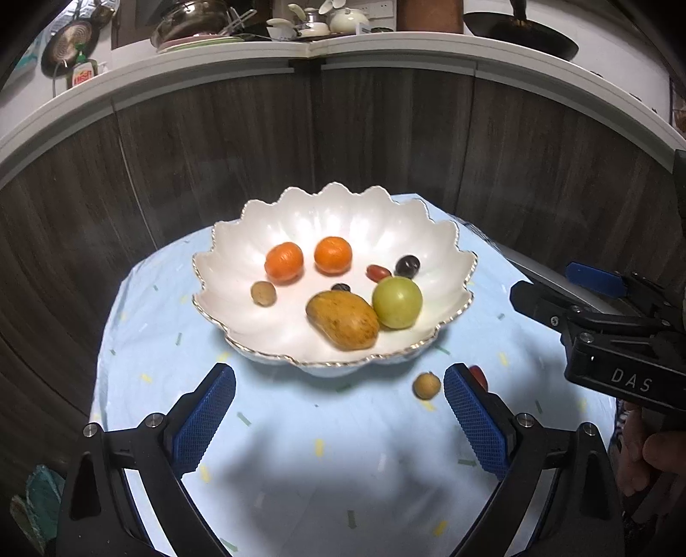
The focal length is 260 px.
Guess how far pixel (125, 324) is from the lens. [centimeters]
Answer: about 24.9 cm
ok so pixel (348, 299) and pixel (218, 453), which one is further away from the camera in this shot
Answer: pixel (348, 299)
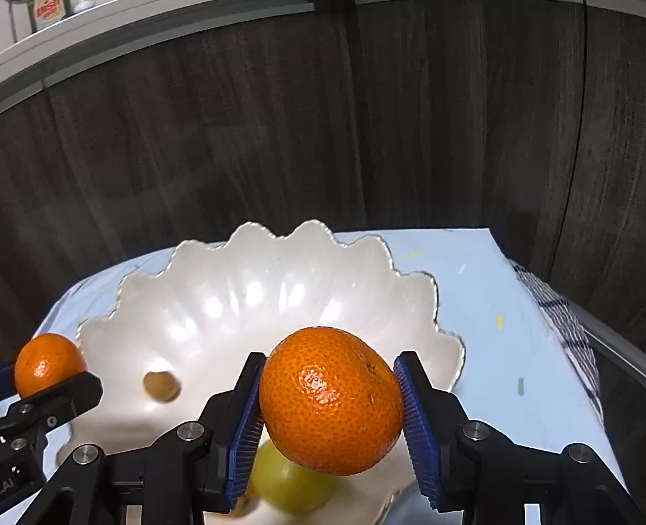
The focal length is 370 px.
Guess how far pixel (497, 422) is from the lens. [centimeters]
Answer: about 21.4 cm
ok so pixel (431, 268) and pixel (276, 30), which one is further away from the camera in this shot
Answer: pixel (276, 30)
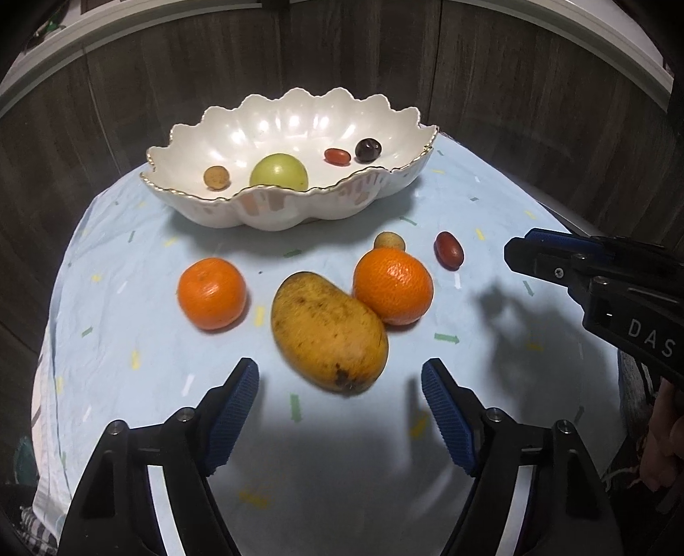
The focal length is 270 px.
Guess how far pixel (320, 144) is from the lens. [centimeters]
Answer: about 30.8 cm
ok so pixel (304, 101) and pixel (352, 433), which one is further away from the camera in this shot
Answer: pixel (304, 101)
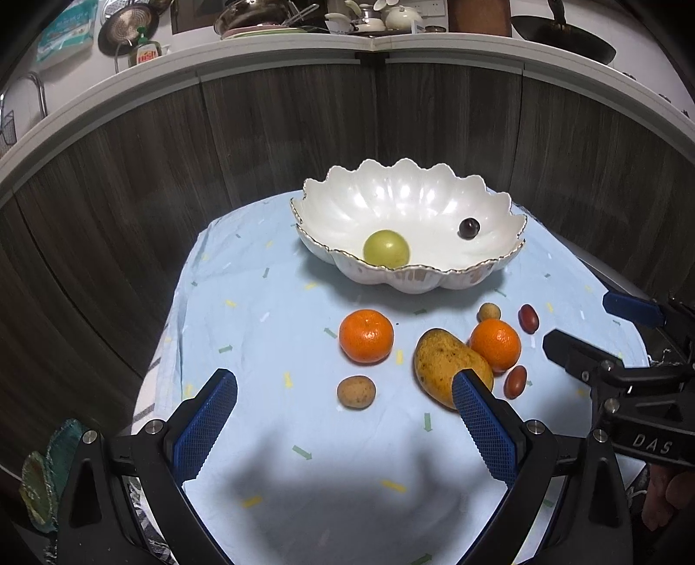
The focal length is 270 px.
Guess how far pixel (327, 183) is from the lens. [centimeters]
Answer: about 35.9 cm
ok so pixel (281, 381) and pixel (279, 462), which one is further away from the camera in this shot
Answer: pixel (281, 381)
